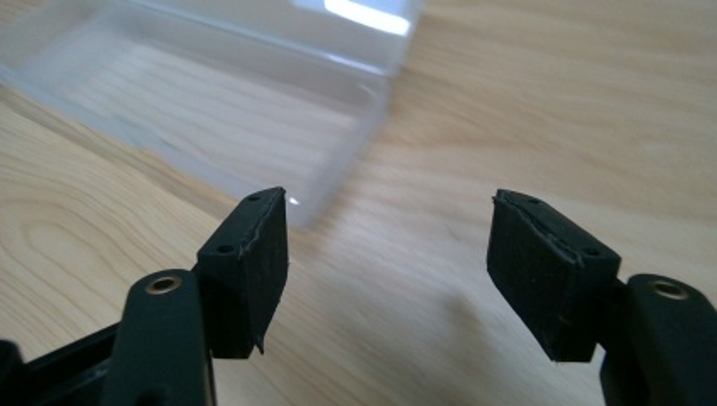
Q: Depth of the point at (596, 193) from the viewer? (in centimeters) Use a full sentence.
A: The image puts the point at (596, 193) at a depth of 13.9cm.
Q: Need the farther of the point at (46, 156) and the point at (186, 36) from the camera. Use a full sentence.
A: In this photo, of the point at (46, 156) and the point at (186, 36), the more distant one is the point at (186, 36).
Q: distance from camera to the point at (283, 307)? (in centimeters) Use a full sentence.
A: The camera's distance to the point at (283, 307) comes out to 12.3cm.
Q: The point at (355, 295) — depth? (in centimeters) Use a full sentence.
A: Along the camera's viewing axis, the point at (355, 295) is 12.3cm out.
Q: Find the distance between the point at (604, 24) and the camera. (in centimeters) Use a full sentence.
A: The z-distance from the camera to the point at (604, 24) is 19.6cm.
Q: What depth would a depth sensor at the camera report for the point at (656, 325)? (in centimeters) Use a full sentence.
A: The point at (656, 325) lies at roughly 5.8cm from the camera.
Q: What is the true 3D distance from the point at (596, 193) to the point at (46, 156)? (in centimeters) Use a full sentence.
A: The 3D distance between the point at (596, 193) and the point at (46, 156) comes to 23.7cm.
